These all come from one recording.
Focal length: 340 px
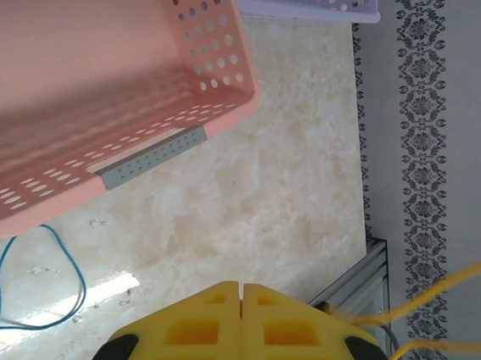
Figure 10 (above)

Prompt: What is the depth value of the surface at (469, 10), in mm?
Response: 470 mm.

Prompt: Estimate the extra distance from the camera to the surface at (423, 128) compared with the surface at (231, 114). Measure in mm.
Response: 299 mm.

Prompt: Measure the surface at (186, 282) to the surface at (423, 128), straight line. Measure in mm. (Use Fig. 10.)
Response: 458 mm.

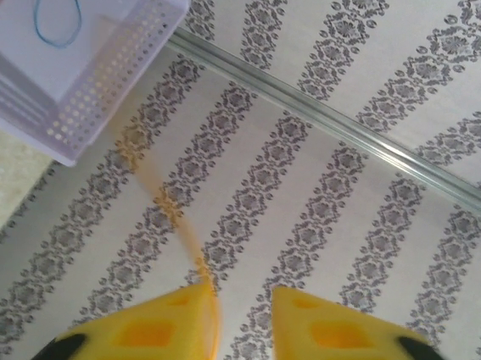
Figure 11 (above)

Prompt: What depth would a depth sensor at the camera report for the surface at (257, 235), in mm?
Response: 652 mm.

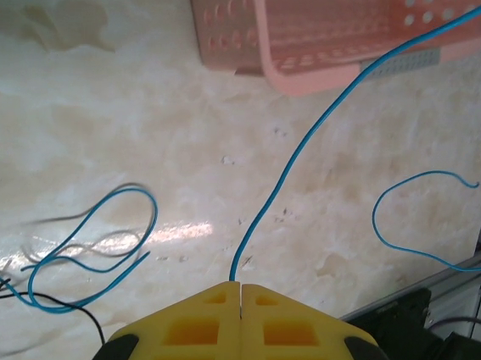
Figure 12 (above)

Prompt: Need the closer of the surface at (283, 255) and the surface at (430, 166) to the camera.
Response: The surface at (283, 255).

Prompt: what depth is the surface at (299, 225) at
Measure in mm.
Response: 310 mm.

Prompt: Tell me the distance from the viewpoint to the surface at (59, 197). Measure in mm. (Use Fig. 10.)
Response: 175 mm.

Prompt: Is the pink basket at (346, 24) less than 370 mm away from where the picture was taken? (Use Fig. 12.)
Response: Yes.

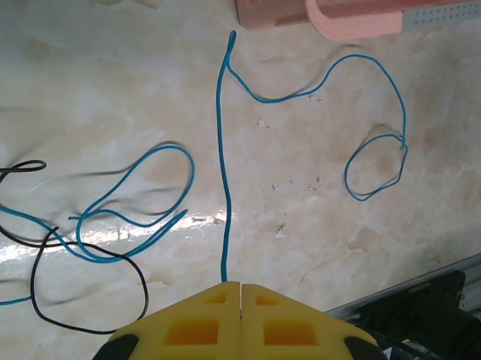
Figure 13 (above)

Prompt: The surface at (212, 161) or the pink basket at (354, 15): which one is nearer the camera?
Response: The pink basket at (354, 15).

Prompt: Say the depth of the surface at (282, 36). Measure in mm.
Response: 241 mm.

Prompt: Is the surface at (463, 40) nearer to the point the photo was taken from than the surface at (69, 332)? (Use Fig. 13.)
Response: No.

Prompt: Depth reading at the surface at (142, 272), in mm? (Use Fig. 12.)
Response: 235 mm.

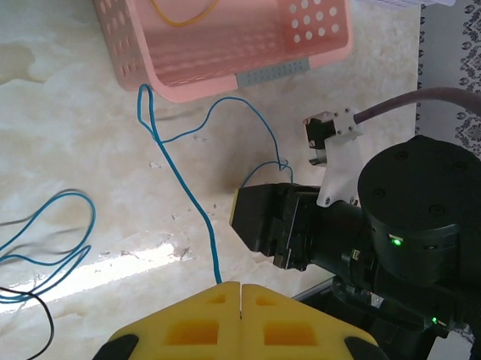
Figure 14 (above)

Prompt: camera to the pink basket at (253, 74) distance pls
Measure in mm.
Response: 247 mm.

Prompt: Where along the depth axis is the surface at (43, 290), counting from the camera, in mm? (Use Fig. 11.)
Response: 603 mm.

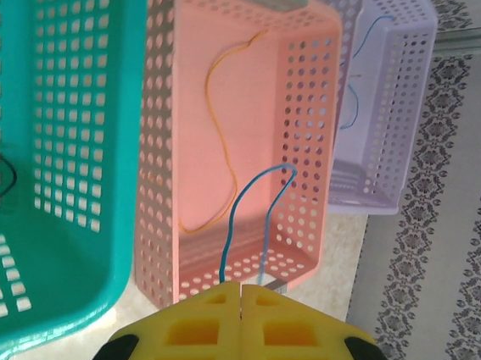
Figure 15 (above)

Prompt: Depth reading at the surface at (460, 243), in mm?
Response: 637 mm.

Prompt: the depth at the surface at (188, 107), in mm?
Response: 329 mm.

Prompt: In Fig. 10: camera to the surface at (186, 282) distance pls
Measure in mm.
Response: 336 mm.

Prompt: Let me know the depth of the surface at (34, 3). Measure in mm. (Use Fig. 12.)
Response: 166 mm.

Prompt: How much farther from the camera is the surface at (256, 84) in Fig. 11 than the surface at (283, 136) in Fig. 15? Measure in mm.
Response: 300 mm.

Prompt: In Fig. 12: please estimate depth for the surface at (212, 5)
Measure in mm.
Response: 181 mm.

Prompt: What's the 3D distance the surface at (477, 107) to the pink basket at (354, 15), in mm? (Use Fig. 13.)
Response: 313 mm.

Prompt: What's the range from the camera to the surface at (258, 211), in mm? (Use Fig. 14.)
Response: 275 mm.

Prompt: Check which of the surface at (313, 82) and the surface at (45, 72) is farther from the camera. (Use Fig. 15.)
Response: The surface at (313, 82).

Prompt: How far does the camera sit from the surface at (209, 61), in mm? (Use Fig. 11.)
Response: 725 mm.

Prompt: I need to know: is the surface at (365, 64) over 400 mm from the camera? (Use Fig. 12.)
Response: No.

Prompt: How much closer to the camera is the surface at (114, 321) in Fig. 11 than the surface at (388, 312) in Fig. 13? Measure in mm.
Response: 321 mm.

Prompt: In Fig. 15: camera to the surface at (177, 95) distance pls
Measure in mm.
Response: 225 mm.

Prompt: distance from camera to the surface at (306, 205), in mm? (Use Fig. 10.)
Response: 465 mm.

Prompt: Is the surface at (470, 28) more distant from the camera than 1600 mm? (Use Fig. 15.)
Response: No.

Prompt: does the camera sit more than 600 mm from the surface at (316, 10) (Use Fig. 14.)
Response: No.

